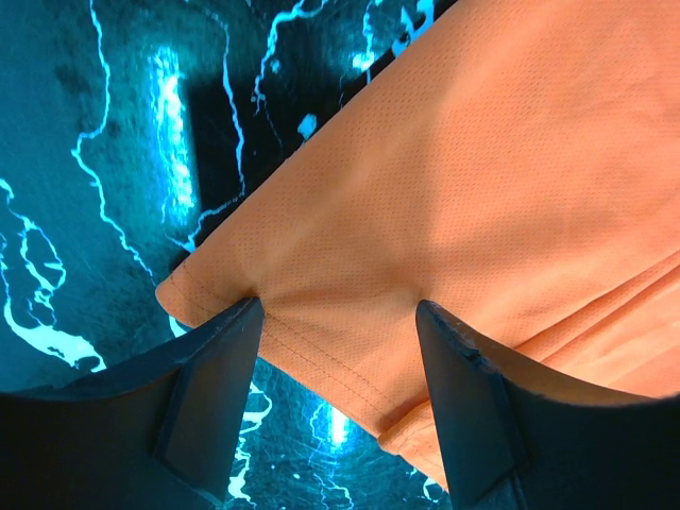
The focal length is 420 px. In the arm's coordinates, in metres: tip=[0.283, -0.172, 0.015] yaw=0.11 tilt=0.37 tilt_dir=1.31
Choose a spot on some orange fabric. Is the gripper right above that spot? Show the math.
Orange fabric: at (496, 181)
Going straight down, the gripper lands at: (335, 307)
Offset right in the image: about 0.053 m
Offset up in the image: about 0.045 m
Image right, in the arm's axes = (cos(yaw), sin(yaw)) = (cos(0.11), sin(0.11)) = (0.994, 0.110)
Image up, in the arm's axes = (-sin(yaw), cos(yaw)) = (-0.110, 0.994)
Move = offset right * image right + offset up * image up = 0.053 * (0.994, 0.110) + 0.045 * (-0.110, 0.994) = (0.048, 0.051) m
Target = tip + move = (0.283, -0.172) + (0.048, 0.051) = (0.331, -0.121) m
Distance to move = sqrt(0.048^2 + 0.051^2) = 0.070 m
Lined up (within 0.02 m)? 0.070 >= 0.02, so no
